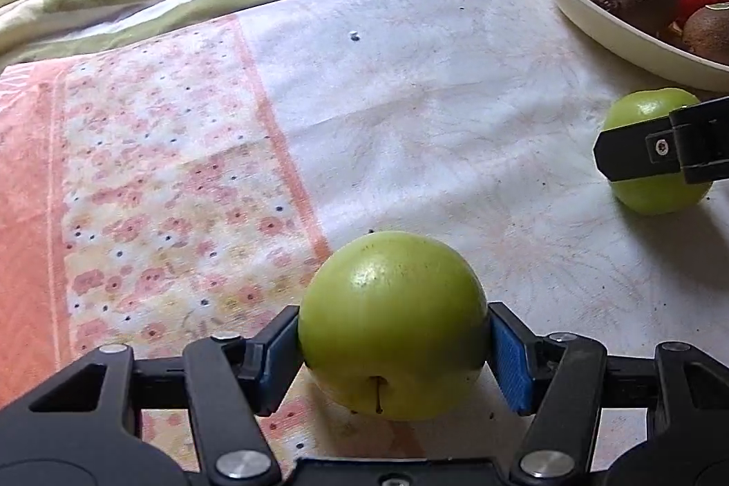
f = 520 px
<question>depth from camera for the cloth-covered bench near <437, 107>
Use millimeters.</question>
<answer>243 millimeters.</answer>
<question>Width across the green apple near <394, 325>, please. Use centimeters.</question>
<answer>4.9 centimeters.</answer>
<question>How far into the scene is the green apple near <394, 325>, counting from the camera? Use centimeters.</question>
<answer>11.9 centimeters.</answer>
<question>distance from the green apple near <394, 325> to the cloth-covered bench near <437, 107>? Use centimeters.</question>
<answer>14.5 centimeters.</answer>
